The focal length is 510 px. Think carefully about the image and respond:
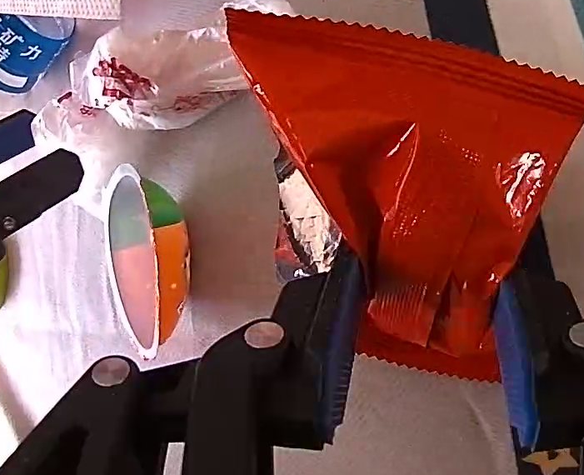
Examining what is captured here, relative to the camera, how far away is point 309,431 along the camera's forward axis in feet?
0.24

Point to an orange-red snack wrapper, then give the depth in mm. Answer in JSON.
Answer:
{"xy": [424, 149], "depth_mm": 91}

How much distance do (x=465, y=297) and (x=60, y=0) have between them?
201 mm

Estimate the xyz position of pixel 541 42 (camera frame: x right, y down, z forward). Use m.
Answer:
(0.073, -0.057, 0.131)

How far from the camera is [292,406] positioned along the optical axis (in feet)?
0.25

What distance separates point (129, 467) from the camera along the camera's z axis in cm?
7.0

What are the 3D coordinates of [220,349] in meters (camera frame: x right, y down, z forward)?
(-0.013, 0.019, 0.085)

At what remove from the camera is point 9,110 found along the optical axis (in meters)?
0.28

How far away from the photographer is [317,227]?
12.1cm

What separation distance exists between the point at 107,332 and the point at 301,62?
0.604 feet

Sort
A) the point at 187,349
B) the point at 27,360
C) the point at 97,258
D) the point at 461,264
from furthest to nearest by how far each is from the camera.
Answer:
the point at 27,360 > the point at 97,258 > the point at 187,349 > the point at 461,264

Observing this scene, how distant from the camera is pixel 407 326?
0.11 m

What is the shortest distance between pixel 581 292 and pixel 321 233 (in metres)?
0.07

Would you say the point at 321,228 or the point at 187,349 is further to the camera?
the point at 187,349

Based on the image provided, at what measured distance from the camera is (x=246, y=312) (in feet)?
0.61

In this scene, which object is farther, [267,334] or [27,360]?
[27,360]

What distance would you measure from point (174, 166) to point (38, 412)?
0.606 ft

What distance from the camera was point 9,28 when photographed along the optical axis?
22.6 centimetres
